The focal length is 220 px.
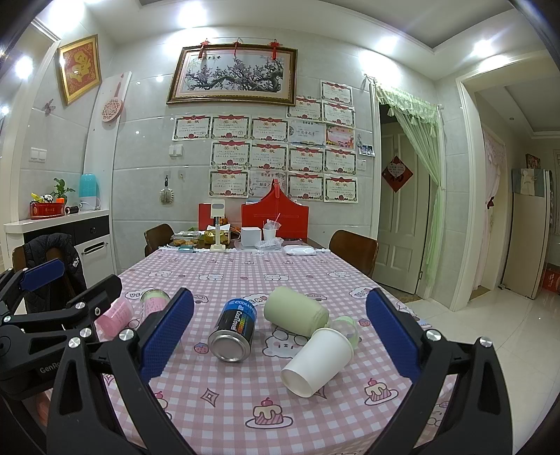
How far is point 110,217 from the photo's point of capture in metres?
1.32

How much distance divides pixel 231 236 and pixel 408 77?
229.7 cm

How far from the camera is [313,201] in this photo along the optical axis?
1.56 meters

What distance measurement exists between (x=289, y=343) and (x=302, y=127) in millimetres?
1475

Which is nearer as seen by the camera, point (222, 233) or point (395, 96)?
point (222, 233)

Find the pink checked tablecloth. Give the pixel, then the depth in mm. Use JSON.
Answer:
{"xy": [244, 391], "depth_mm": 229}

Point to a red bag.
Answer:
[273, 215]

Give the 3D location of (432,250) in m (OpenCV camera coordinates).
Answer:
(1.616, 0.222, 1.846)

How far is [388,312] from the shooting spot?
0.280ft

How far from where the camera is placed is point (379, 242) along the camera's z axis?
2.48 meters

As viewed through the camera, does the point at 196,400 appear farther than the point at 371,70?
No

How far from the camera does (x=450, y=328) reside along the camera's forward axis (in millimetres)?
1326

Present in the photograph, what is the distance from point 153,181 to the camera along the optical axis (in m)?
1.36

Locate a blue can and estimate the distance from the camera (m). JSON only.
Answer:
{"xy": [234, 331], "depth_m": 0.281}

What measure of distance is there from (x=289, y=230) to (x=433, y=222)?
1.58 meters

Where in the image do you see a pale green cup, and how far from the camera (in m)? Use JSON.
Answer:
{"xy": [296, 315], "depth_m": 0.359}

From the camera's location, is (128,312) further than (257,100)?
No

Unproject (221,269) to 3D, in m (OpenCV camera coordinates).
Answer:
(-0.199, 0.142, 0.731)

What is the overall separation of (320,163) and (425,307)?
1.81 meters

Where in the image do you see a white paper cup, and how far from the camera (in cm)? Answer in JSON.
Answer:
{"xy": [318, 360], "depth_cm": 23.4}

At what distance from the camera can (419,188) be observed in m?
1.97

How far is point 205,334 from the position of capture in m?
0.36
